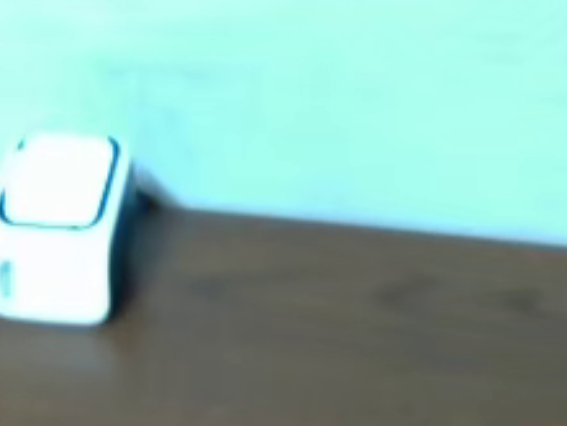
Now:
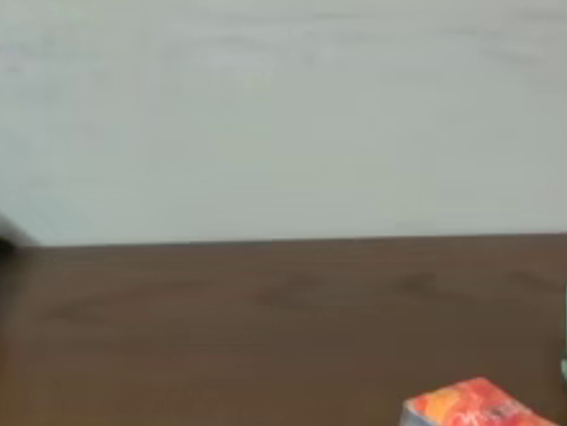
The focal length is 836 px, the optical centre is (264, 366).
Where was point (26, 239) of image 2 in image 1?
[173, 200]
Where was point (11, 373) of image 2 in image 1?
[155, 350]
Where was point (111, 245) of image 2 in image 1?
[246, 215]
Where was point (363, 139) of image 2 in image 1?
[496, 152]
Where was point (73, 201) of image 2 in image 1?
[217, 173]
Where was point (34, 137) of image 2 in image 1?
[190, 113]
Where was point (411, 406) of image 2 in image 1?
out of view
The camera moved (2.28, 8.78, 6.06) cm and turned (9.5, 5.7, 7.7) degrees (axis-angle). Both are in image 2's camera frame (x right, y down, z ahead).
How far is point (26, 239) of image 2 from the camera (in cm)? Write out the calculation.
Same point in image 1: (173, 200)
Lens distortion: small
Corrected for the turn = (173, 200) rotated by (-9.5, -5.7, -7.7) degrees = (78, 358)
Parallax in y = 358 - 239 = 119 px
Pixels from centre = 358 - 366 = -8 px
Depth = (focal length · move down - pixels from centre · move ahead) / parallax = (836 · 8.78 - (-8) · 6.06) / 119 = (7340.08 - (-48.48)) / 119 = 7388.56 / 119 = 62.1 cm
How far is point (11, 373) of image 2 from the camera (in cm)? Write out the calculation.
Same point in image 1: (155, 350)
Lens distortion: small
Corrected for the turn = (155, 350) rotated by (-9.5, -5.7, -7.7) degrees = (75, 511)
Parallax in y = 511 - 373 = 138 px
Pixels from centre = 511 - 366 = 145 px
Depth = (focal length · move down - pixels from centre · move ahead) / parallax = (836 · 8.78 - 145 · 6.06) / 138 = (7340.08 - 878.7) / 138 = 6461.38 / 138 = 46.8 cm
